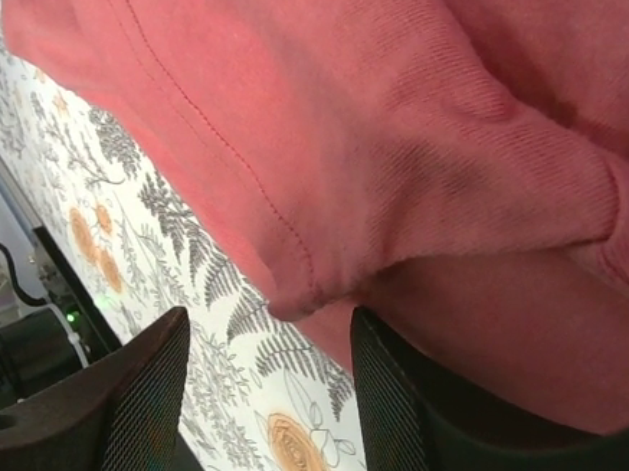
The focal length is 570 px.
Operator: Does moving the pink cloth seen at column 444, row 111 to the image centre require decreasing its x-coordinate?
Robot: yes
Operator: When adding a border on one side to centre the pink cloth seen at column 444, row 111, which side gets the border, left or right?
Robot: right
